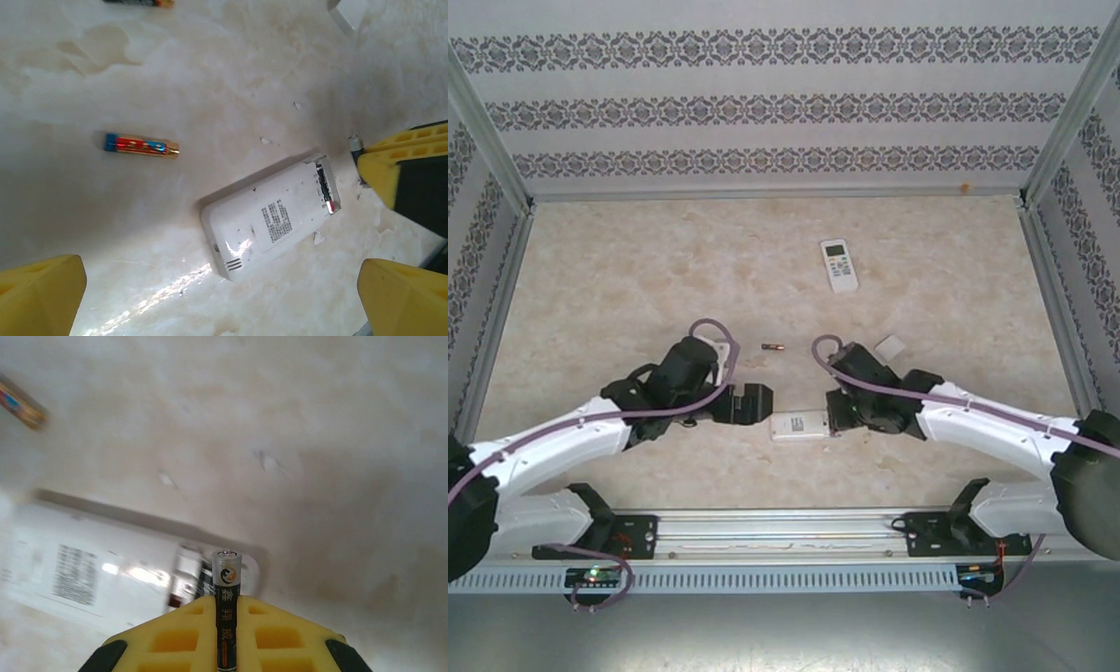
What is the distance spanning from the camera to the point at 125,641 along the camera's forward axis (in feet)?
0.208

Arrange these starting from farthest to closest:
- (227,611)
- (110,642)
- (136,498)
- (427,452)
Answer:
(136,498)
(427,452)
(227,611)
(110,642)

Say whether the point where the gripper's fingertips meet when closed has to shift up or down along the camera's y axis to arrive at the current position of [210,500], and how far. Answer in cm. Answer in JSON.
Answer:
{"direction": "up", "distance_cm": 3.9}

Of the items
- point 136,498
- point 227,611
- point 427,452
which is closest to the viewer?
point 227,611

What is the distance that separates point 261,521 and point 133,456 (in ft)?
0.239

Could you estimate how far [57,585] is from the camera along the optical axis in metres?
0.131

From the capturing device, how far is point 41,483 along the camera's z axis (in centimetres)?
15.2

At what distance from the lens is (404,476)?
0.118m

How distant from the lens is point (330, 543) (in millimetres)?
125

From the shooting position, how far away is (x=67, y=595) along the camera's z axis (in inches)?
5.12

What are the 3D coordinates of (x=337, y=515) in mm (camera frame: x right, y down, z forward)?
(51, 4, 124)

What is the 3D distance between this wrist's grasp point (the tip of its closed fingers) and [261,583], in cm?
4.1

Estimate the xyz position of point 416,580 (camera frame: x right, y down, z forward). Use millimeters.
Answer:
(84, 32, 119)

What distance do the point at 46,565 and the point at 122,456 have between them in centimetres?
6.5

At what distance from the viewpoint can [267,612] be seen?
0.078 metres

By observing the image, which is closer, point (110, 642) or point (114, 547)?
point (110, 642)

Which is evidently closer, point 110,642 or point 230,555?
point 110,642

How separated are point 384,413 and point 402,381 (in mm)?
15

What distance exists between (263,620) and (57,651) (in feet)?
0.461

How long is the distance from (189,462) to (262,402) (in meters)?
0.045

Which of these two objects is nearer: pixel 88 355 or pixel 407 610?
pixel 407 610

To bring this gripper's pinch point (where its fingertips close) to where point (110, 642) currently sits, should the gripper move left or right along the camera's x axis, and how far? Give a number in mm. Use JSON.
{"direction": "left", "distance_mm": 27}

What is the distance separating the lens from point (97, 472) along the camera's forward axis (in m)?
0.145

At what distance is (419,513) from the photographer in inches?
4.63

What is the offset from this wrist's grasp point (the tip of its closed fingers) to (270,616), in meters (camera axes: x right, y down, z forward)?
(0.012, -0.005, -0.018)

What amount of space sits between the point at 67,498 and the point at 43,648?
8.7cm

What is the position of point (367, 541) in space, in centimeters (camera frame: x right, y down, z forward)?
(6.4, 1.6, 12.2)
